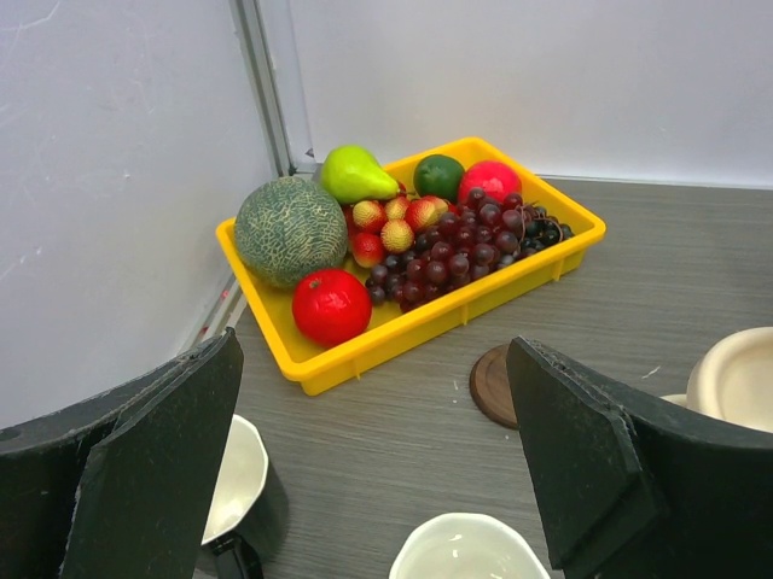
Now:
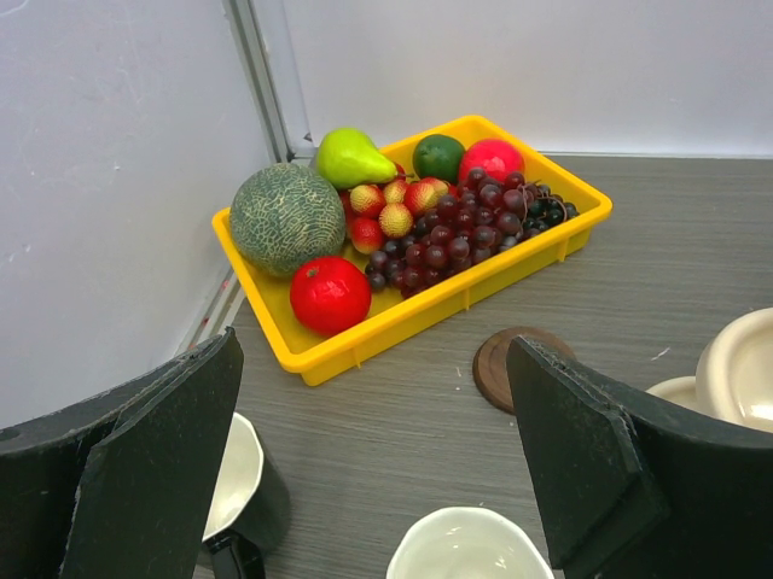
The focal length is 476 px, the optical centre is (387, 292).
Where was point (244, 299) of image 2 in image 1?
[245, 309]
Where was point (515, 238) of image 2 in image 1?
[512, 256]
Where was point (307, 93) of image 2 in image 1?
[311, 110]
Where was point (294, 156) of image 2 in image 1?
[295, 170]
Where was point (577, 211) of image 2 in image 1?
[573, 233]
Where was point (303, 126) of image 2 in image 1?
[306, 141]
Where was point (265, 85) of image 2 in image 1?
[270, 101]
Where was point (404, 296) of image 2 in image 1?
[403, 309]
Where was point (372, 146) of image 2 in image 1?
[376, 164]
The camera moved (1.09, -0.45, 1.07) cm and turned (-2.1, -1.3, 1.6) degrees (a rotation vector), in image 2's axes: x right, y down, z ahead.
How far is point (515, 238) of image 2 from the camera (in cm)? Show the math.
Same point in image 1: (512, 256)
Lens distortion: small
Without the rotation = (512, 256) rotated by (2.1, 1.3, -1.6) degrees = (523, 234)
Shift in x = 523 - 515 = 8 px, too small to triangulate
Depth by eye: about 47.1 cm
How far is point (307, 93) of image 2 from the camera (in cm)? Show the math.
Same point in image 1: (311, 110)
Lens distortion: small
Without the rotation = (311, 110) rotated by (2.1, 1.3, -1.6) degrees = (316, 92)
Shift in x = 316 - 307 = 9 px, too small to triangulate
Depth by eye: about 69.1 cm
